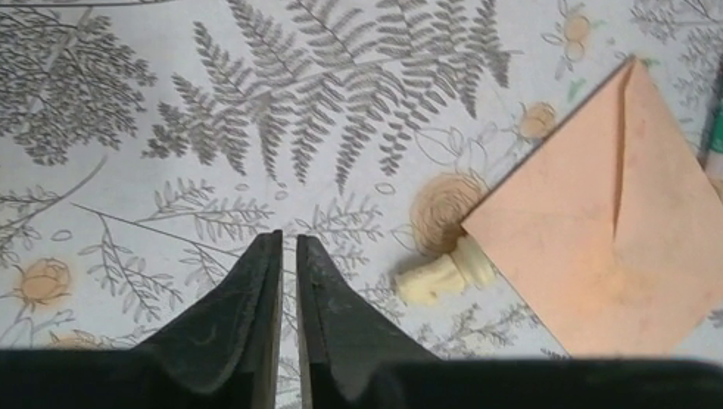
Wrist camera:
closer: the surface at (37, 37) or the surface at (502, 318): the surface at (37, 37)
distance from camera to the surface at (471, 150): 286 mm
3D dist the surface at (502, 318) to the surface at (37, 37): 246 mm
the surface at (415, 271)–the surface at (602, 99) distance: 118 mm
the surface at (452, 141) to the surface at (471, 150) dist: 11 mm
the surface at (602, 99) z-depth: 301 mm
